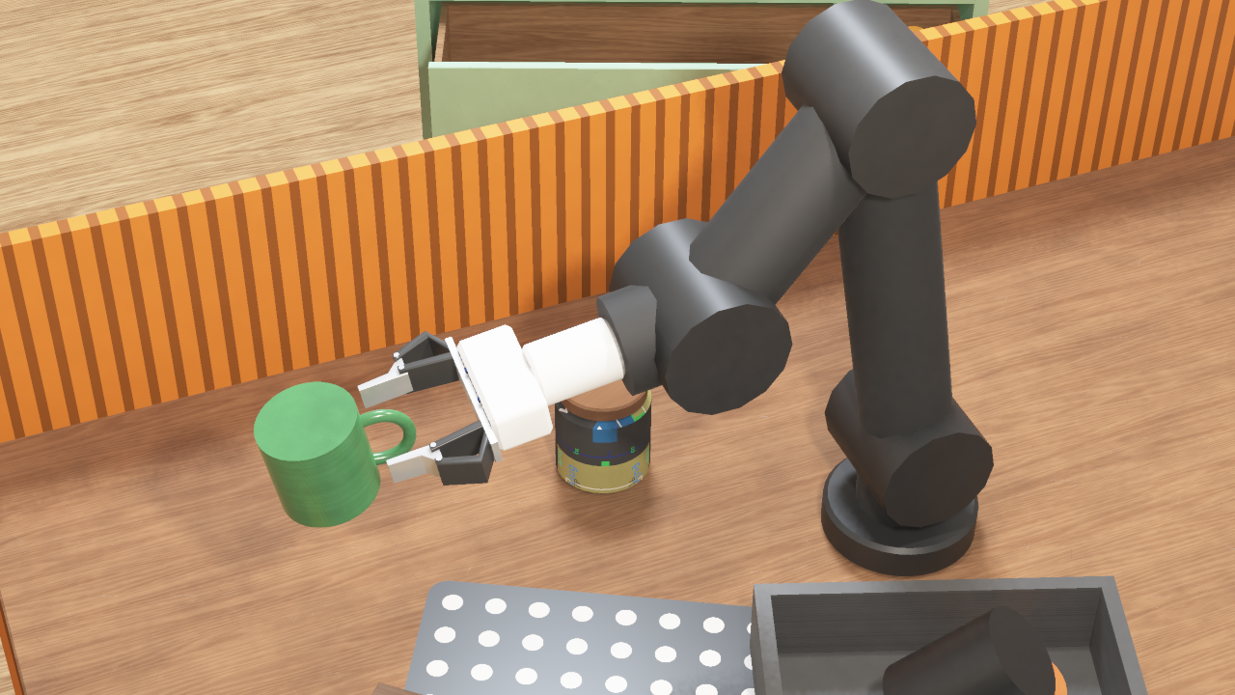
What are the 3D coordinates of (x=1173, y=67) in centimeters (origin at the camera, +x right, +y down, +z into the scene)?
(59.5, -30.0, 231.9)

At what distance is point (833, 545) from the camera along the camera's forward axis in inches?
75.82

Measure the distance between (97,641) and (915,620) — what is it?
27.18 inches

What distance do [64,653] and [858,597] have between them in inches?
26.33

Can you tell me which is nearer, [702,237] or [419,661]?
[702,237]

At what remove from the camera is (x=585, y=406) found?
191.6 cm

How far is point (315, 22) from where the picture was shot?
4.058m

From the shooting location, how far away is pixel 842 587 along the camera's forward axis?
1791mm

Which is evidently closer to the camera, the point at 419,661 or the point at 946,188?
the point at 419,661

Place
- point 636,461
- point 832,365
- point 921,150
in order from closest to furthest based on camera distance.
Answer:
point 921,150 → point 636,461 → point 832,365

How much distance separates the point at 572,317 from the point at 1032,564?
0.534 metres

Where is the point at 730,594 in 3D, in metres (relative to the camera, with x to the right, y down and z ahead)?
(0.099, 0.214, 1.887)

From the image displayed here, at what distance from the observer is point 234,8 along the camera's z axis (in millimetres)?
4095

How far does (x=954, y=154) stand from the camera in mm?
1616

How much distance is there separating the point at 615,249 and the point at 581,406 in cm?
29.9

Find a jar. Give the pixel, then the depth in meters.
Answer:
(603,438), 1.930 meters

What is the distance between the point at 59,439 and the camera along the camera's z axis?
6.670ft

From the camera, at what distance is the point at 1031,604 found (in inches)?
70.97
